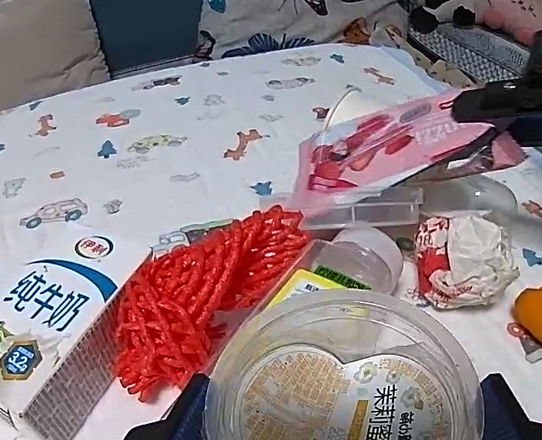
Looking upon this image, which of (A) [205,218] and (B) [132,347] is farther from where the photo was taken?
(A) [205,218]

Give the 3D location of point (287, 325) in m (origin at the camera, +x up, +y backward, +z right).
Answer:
(-0.028, -0.124, 0.004)

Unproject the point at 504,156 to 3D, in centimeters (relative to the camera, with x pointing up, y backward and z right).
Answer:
(3.5, -22.2, 11.9)

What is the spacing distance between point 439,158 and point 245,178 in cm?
17.0

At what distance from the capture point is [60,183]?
365 millimetres

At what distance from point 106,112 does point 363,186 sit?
13.19 inches

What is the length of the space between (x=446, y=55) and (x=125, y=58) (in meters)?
0.880

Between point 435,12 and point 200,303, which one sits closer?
point 200,303

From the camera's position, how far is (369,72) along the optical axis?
538 millimetres

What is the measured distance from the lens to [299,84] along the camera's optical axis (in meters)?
0.509

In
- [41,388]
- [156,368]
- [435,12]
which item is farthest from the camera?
[435,12]

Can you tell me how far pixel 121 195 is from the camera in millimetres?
346

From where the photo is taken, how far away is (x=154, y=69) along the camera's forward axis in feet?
3.965

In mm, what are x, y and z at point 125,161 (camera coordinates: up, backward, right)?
(50, -386, -124)

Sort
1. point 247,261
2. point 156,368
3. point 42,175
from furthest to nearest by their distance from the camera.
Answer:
point 42,175
point 247,261
point 156,368

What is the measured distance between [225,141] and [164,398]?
0.246 metres

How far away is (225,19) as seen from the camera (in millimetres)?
1131

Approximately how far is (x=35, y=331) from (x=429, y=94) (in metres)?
0.451

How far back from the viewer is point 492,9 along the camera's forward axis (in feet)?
3.714

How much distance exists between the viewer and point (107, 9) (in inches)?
43.44

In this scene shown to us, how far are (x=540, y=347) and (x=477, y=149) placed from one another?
0.115 meters

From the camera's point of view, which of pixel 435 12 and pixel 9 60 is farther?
pixel 435 12

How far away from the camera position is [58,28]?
988 millimetres
